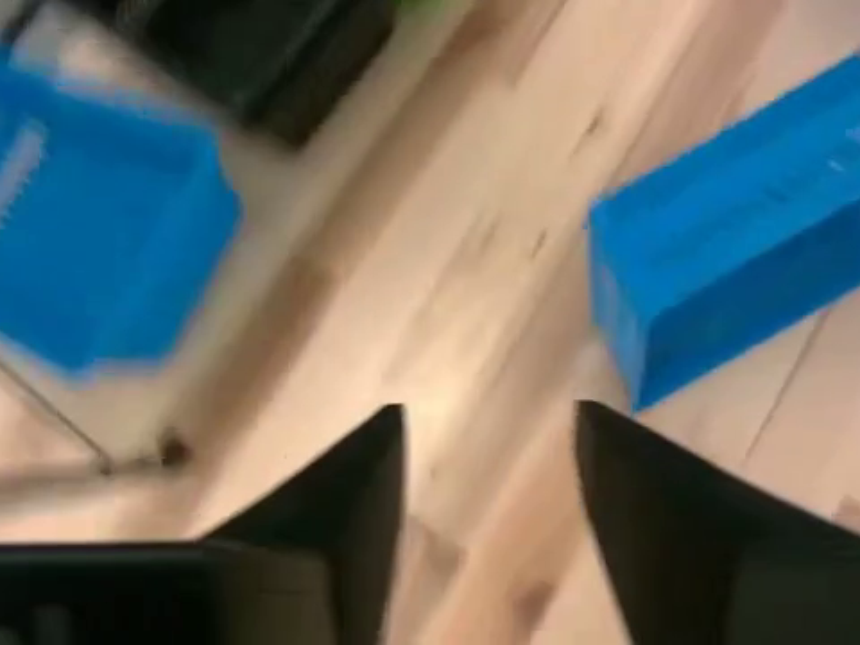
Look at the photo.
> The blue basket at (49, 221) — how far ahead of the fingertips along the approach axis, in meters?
0.197 meters
